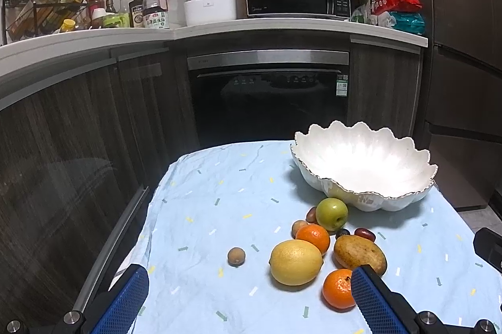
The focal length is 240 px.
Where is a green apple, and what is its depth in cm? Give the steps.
Pixel: (331, 214)
Edge pixels: (318, 203), (345, 224)
Size in pixels = √((345 - 318)² + (224 - 203)²) = 34 px
Physical size ≈ 5.0 cm
Distance from the camera = focal length × physical size / size in pixels = 240 × 5.0 / 34 = 35.3 cm
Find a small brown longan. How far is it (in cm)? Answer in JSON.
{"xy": [237, 257], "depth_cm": 30.6}
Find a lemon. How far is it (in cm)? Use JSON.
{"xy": [295, 263], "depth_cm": 26.0}
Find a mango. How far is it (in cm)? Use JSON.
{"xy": [360, 255], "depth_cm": 27.1}
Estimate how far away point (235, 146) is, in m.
0.596
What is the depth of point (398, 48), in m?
0.676
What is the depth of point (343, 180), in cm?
44.7
